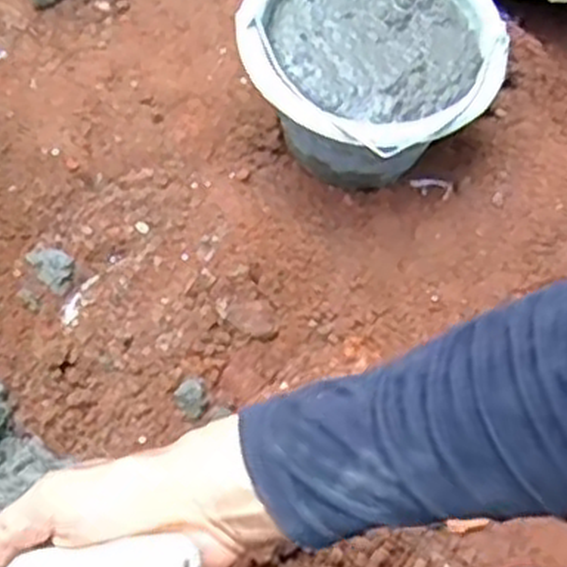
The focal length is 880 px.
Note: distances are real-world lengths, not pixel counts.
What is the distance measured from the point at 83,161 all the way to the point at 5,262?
13.5cm

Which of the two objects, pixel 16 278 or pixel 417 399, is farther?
pixel 16 278

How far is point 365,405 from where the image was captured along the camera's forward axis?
0.40m

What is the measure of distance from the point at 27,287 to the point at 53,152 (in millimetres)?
152

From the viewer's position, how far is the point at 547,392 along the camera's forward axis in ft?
1.17

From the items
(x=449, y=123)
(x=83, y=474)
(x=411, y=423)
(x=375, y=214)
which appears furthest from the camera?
(x=375, y=214)

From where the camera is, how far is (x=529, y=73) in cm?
101.9

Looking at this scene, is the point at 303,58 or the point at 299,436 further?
the point at 303,58

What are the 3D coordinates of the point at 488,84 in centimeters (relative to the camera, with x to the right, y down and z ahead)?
(19.0, -18.4, 79.8)

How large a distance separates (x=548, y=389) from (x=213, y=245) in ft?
1.78

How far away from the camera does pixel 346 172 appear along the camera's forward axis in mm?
883

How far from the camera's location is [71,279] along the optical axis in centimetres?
85.7

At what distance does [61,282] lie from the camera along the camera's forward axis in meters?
0.85

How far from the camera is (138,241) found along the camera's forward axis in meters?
0.88

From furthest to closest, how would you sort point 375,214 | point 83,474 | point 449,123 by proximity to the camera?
point 375,214
point 449,123
point 83,474

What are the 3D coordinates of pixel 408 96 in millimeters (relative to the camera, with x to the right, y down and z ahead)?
(114, -171, 792)

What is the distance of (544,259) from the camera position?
0.85 meters

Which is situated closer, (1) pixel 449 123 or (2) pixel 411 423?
(2) pixel 411 423

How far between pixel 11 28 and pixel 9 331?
0.38 m

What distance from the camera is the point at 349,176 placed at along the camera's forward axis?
90.3cm

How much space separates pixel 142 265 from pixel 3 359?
0.15 meters

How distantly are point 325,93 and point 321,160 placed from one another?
0.11 meters

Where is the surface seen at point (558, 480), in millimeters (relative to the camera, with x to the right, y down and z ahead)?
(116, 83, 367)
